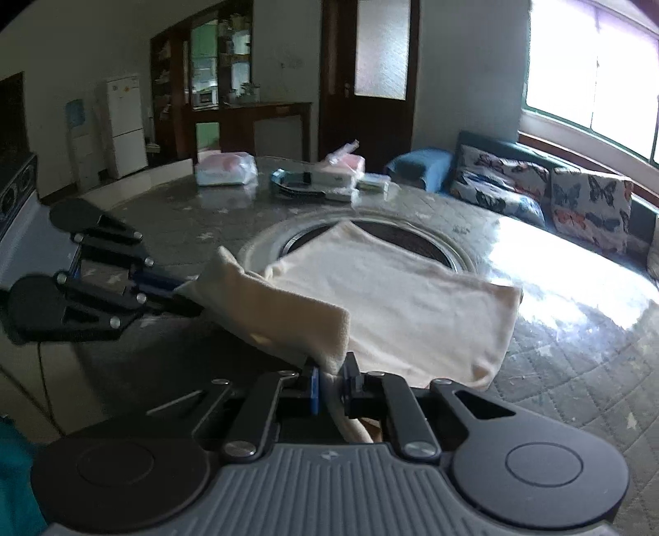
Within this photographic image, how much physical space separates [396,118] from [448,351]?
7.942ft

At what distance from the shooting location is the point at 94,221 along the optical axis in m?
0.186

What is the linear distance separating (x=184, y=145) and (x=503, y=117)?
3894 millimetres

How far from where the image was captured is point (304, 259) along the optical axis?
0.390 meters

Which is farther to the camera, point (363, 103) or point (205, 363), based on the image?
point (363, 103)

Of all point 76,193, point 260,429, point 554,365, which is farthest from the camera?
point 76,193

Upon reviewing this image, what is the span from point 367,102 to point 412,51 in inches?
25.54

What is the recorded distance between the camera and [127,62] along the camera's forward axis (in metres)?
2.723

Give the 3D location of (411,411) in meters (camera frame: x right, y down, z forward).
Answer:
(0.021, 0.031, 0.071)

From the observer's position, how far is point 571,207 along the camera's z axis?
54.43 inches

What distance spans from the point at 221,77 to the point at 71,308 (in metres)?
3.679

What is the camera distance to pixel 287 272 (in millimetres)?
367

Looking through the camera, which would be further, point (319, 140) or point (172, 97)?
point (172, 97)

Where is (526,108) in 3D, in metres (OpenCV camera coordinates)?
(1.677, -1.525, 1.882)

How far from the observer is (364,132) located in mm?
2389

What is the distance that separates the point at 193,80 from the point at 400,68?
3.180 m

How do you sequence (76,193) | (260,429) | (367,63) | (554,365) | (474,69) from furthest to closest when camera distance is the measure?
1. (76,193)
2. (367,63)
3. (474,69)
4. (554,365)
5. (260,429)

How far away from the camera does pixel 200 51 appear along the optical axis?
10.429 ft

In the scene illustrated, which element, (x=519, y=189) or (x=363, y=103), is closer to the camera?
(x=519, y=189)

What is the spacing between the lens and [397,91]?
2.168 meters

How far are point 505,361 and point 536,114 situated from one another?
2621mm

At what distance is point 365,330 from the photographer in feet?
0.952

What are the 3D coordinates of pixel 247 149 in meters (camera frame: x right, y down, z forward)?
(-0.812, -1.367, 2.760)
